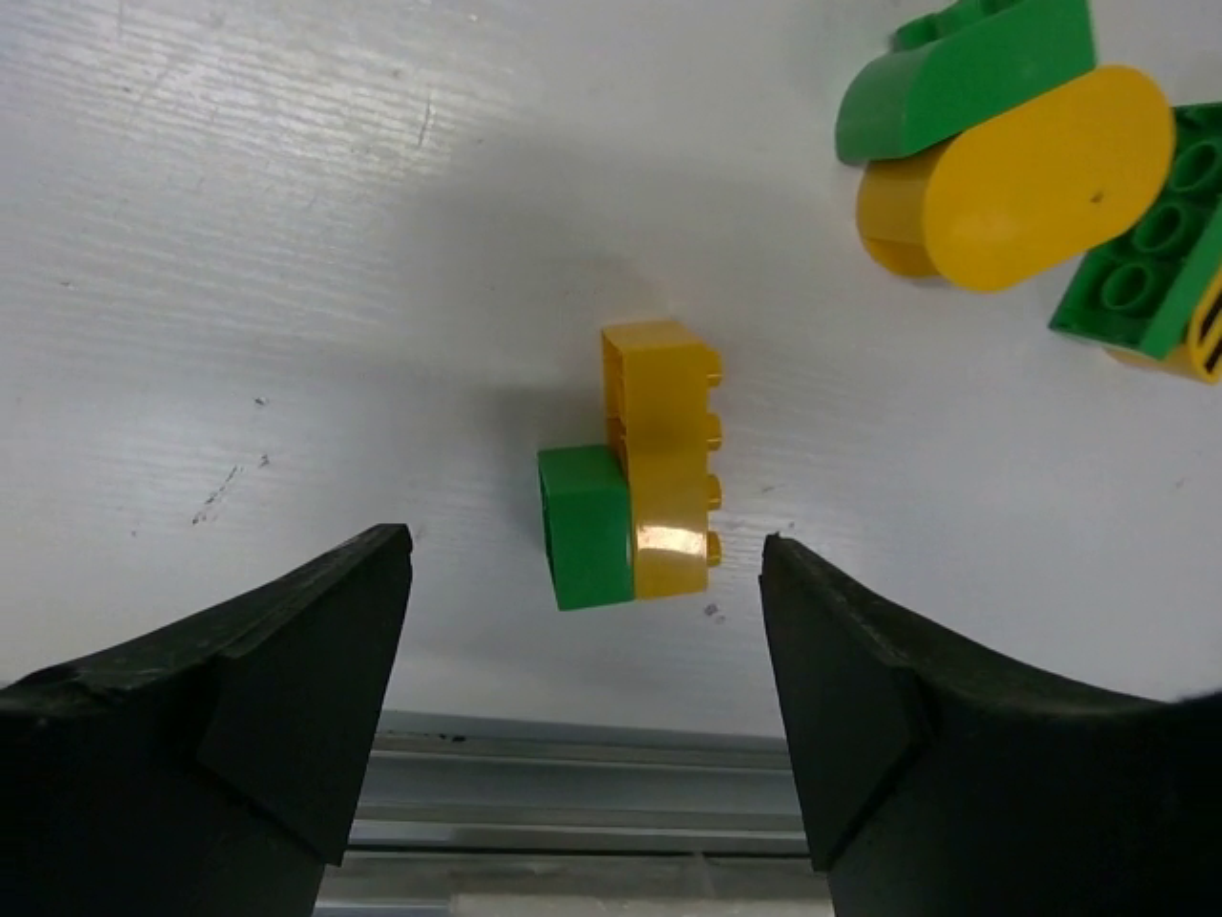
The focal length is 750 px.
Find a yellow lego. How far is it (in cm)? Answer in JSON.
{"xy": [659, 371], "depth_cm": 16.8}
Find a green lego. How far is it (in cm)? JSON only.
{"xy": [587, 514], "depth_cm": 17.7}
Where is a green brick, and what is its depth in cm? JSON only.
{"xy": [1135, 291], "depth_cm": 19.7}
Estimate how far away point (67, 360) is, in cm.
17.5
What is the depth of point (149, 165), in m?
0.16
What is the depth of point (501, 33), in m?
0.17
